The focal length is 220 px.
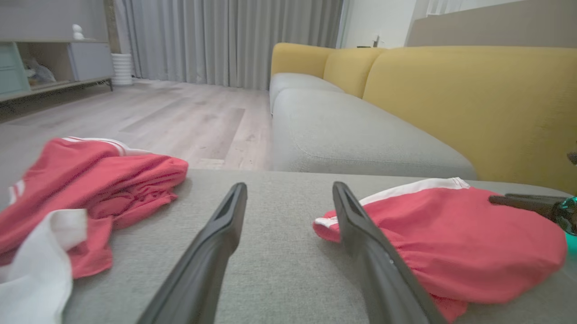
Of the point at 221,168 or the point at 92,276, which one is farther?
the point at 221,168

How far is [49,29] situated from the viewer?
1.835m

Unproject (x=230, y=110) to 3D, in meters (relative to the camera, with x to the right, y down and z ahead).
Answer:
(-0.562, -0.593, 2.123)

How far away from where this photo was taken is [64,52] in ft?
5.675

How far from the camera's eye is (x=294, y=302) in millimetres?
169

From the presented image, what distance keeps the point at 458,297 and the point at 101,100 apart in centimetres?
270.2

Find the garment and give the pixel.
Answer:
(450, 243)

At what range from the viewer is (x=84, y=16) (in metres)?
2.196

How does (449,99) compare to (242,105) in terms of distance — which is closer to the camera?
(449,99)

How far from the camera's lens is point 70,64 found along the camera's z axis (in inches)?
69.85

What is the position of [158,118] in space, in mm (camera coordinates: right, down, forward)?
(-1026, -425, 1720)

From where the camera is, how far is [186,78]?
3279 mm

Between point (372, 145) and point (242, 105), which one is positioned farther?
point (242, 105)

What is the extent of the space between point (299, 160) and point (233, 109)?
1791 mm

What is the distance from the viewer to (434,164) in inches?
23.11

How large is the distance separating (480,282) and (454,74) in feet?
2.968

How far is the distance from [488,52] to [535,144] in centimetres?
36.1

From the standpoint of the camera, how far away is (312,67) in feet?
8.448
